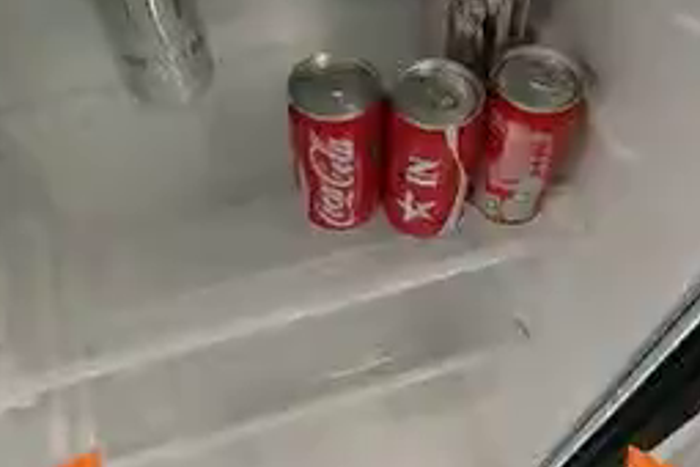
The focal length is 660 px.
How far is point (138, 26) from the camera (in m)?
0.443
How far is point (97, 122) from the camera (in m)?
0.522
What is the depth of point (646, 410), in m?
0.468
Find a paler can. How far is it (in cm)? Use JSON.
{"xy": [437, 94], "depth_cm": 36.0}
